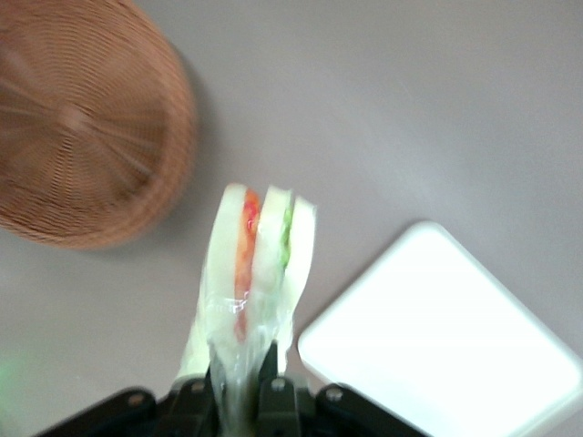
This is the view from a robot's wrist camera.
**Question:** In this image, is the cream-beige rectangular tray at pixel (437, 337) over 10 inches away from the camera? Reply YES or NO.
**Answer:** YES

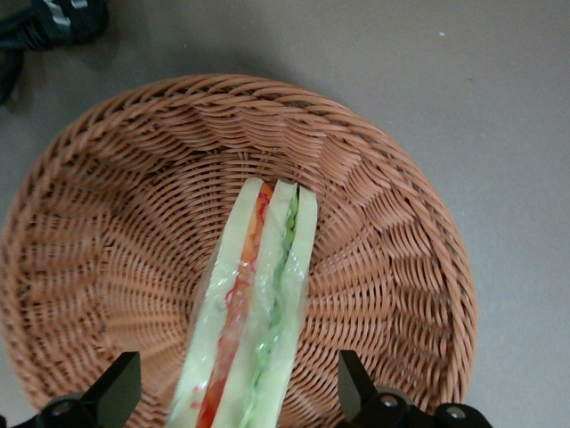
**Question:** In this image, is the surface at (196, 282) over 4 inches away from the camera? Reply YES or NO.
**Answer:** YES

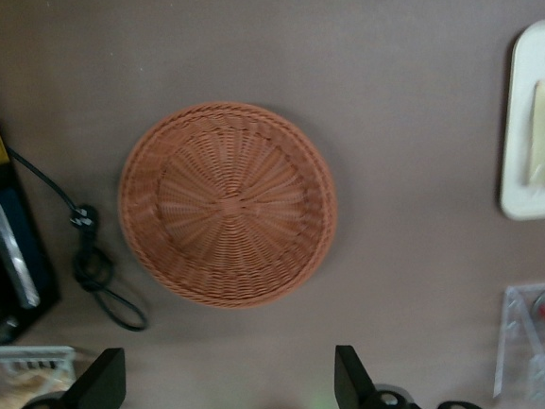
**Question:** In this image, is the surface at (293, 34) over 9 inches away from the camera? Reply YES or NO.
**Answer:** YES

